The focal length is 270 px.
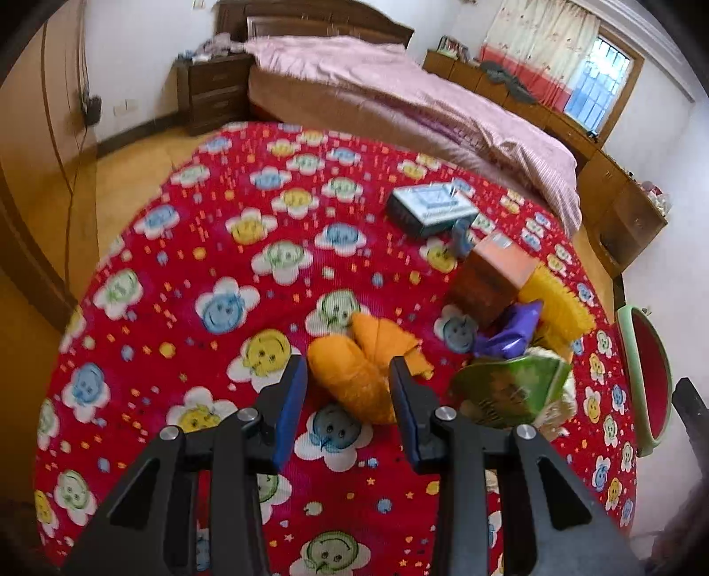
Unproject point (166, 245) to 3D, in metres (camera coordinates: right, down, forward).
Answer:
(-0.142, -0.037, 0.172)

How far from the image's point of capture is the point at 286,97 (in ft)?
3.666

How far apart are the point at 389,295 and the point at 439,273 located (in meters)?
0.055

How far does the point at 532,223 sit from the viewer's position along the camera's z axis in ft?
1.061

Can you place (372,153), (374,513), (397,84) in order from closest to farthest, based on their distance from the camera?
(374,513) → (372,153) → (397,84)

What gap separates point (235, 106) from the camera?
1.307 meters

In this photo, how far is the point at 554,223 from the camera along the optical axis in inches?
14.18

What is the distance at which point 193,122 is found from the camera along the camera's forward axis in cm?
120.4

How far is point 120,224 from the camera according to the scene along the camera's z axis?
81.8cm

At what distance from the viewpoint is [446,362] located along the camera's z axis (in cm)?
16.8

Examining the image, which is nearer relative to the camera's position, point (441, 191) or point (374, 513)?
point (374, 513)

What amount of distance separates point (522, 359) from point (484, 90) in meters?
3.401

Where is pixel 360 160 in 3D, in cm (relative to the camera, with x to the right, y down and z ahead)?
(1.1, -15.8, 29.9)

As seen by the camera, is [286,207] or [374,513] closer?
[374,513]

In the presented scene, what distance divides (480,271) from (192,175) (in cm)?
27.6

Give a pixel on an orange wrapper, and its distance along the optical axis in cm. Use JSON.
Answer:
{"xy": [355, 377], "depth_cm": 12.7}

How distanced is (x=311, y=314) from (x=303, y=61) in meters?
1.561

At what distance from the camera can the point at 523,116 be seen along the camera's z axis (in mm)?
2032
